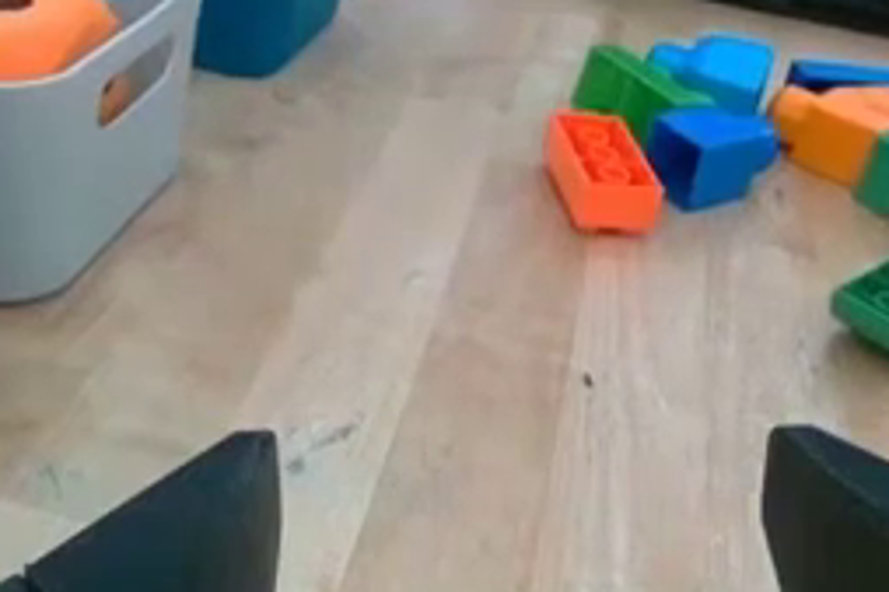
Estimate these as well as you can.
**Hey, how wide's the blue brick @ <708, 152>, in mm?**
56

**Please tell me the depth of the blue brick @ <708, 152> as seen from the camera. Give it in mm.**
473

